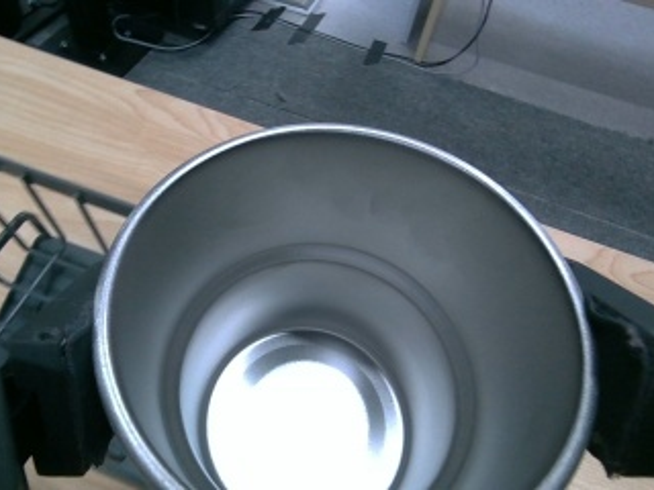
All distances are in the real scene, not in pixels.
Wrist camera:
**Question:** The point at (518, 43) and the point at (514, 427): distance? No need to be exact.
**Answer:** 71in

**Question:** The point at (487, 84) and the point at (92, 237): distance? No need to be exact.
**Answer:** 57in

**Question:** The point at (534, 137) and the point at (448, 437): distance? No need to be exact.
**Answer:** 56in

